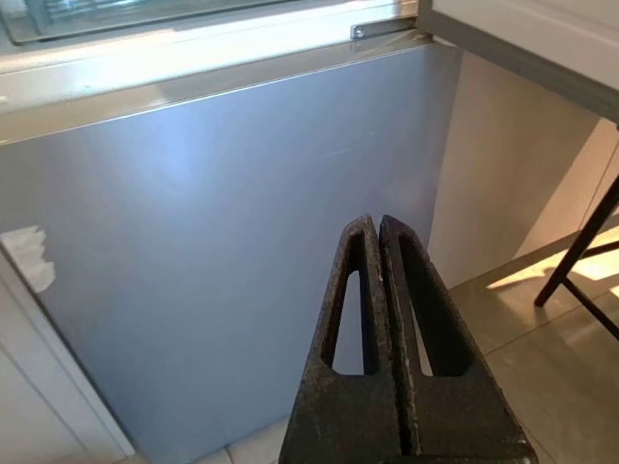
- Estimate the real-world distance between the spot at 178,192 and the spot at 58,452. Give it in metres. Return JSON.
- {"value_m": 0.640}
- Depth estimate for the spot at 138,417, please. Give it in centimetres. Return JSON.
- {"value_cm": 81.8}
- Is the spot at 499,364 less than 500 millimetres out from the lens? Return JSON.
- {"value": false}
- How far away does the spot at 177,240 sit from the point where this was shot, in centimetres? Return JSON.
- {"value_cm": 62.9}
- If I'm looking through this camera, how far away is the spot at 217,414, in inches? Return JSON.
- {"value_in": 36.0}
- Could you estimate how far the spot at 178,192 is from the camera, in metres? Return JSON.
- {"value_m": 0.587}
